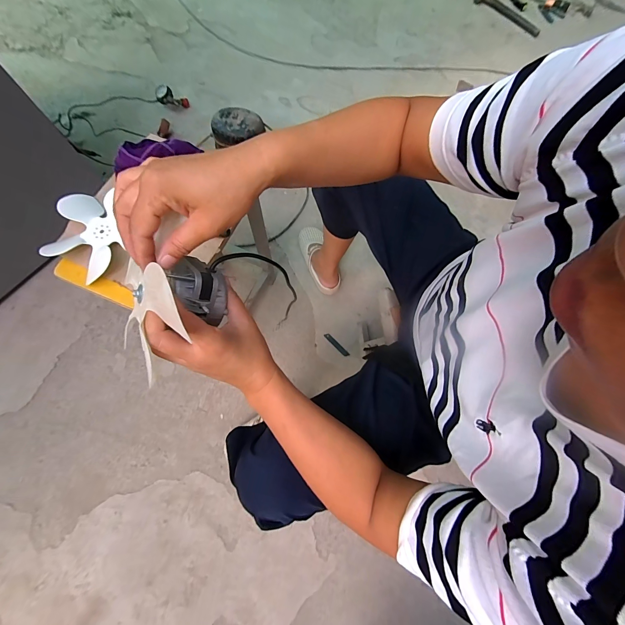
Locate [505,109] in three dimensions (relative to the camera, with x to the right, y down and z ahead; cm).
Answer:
(14.5, -15.3, 21.7)

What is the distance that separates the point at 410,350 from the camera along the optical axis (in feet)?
1.633

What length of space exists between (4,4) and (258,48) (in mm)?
1185

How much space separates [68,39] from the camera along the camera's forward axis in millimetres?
1281

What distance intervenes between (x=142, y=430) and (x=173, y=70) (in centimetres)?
145.7

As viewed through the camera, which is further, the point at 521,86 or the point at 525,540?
the point at 521,86

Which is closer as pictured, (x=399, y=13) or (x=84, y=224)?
(x=84, y=224)

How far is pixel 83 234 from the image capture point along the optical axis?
19.62 inches

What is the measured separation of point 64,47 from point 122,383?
153.6cm

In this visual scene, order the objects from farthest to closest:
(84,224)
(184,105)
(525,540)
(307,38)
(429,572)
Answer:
1. (307,38)
2. (184,105)
3. (84,224)
4. (429,572)
5. (525,540)

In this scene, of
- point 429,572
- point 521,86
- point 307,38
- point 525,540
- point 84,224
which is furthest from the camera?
point 307,38

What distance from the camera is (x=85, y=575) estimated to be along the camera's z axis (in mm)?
702

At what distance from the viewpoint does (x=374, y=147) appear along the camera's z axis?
0.982ft

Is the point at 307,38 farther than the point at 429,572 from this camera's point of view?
Yes

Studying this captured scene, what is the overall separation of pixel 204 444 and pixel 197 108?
4.314 ft

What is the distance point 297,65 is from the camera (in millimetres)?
1275

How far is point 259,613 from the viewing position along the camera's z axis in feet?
2.253

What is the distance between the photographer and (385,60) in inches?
49.22

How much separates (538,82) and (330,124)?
164 mm

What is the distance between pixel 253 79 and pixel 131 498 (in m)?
1.585

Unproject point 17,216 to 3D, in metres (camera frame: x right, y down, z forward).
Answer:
(-1.008, -0.329, 0.986)

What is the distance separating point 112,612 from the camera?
0.686 m

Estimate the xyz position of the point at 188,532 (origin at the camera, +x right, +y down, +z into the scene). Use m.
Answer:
(-0.322, 0.570, 0.746)
